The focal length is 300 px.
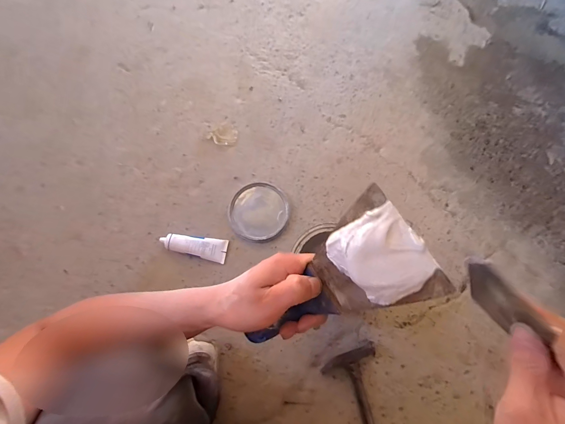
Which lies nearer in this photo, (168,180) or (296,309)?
(296,309)

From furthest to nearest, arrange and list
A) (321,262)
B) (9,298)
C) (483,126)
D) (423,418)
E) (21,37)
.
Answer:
(21,37) → (483,126) → (9,298) → (423,418) → (321,262)

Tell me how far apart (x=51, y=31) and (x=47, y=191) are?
53.2 cm

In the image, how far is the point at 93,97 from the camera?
801mm

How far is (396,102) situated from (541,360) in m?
0.731

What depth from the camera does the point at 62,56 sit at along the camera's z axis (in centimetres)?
91.2

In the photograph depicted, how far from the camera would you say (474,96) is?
2.697 feet

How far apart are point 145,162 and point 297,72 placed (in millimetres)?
471

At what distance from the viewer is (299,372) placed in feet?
2.112

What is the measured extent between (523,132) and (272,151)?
66.7 centimetres

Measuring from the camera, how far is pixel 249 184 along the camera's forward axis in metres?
0.732

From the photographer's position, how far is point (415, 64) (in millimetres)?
846

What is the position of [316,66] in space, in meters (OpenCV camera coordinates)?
(0.094, -0.404, 0.834)

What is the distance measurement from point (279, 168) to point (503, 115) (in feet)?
2.040

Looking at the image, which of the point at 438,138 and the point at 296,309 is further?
the point at 438,138

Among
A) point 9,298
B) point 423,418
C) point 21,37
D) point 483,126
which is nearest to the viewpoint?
point 423,418

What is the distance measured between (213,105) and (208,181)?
0.207m

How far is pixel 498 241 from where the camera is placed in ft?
2.332

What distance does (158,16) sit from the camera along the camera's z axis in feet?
2.885

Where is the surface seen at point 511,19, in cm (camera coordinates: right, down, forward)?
(68.5, -57.6, 89.9)

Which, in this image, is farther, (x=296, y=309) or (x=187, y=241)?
(x=187, y=241)

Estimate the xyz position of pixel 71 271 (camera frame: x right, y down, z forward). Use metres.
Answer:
(-0.494, 0.138, 0.704)

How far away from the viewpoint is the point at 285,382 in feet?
2.104
